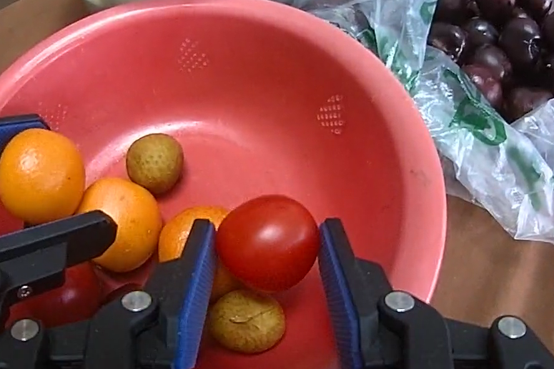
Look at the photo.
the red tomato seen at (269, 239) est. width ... 3.0cm
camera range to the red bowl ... 19.0cm
